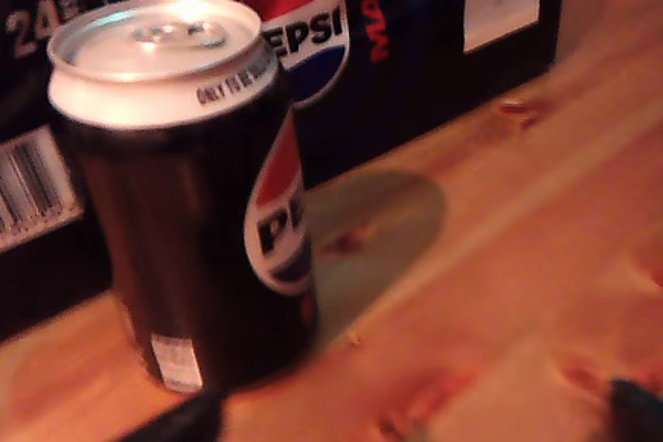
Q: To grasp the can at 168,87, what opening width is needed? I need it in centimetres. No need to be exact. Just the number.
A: 6
